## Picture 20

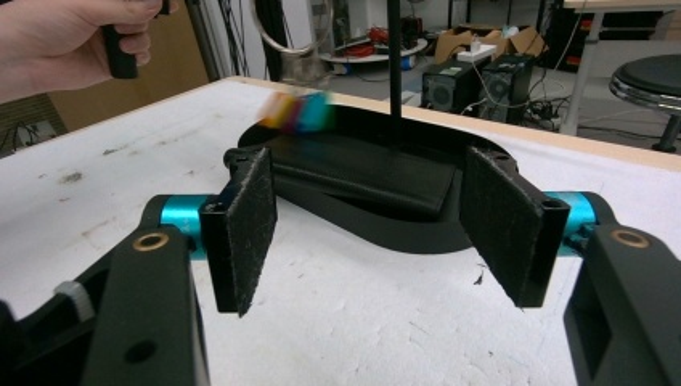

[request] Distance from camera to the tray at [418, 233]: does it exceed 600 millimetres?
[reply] No.
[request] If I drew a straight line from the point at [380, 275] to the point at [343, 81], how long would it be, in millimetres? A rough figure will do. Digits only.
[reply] 2720
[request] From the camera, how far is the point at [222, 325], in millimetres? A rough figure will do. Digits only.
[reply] 223
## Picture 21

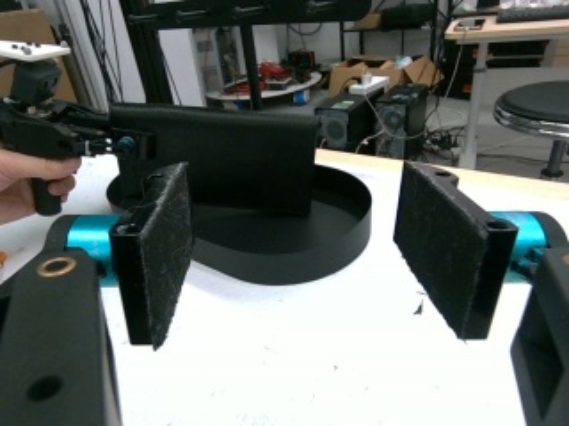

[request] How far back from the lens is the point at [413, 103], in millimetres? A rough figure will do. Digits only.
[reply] 1738
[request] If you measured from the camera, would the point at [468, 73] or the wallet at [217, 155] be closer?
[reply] wallet at [217, 155]
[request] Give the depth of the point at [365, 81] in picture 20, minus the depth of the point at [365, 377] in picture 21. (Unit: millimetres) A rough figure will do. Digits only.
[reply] 2508
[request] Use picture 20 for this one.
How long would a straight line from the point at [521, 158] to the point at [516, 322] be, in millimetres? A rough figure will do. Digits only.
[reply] 199
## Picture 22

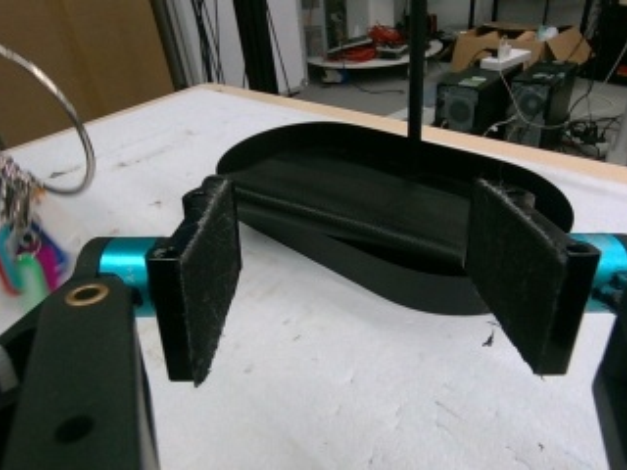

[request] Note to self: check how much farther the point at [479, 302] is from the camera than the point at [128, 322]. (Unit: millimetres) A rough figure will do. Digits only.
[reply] 172
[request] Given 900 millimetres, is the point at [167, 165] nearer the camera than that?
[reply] Yes.
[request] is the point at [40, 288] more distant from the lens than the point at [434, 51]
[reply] No.
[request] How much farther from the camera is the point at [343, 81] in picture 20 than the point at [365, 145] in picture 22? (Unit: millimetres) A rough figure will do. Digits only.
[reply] 2375
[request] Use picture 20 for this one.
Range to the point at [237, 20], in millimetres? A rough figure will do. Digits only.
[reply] 1302
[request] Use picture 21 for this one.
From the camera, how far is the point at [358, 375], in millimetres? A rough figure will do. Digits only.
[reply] 223
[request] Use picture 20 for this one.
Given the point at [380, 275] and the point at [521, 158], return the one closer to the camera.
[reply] point at [380, 275]
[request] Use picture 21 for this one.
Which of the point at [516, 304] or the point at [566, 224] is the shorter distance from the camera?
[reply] point at [516, 304]
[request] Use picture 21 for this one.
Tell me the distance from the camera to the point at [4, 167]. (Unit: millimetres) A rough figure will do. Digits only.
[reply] 315
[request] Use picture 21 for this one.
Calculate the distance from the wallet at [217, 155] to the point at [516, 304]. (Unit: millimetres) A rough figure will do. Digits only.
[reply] 257
